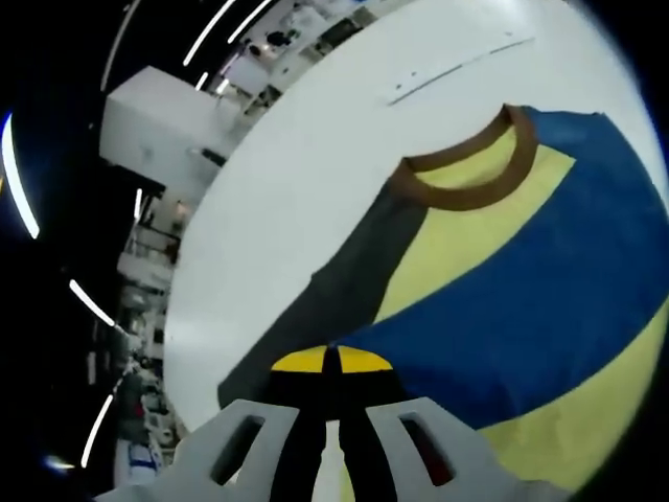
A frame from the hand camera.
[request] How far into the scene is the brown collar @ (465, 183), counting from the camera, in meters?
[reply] 0.145 meters.
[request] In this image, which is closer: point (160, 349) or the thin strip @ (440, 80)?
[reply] The thin strip @ (440, 80).
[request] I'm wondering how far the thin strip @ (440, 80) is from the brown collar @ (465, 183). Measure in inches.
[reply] 7.0 inches.
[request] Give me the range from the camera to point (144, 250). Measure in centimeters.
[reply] 412.5 centimeters.
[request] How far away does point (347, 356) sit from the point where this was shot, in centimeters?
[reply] 9.7 centimeters.
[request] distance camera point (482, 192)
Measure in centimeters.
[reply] 13.4 centimeters.
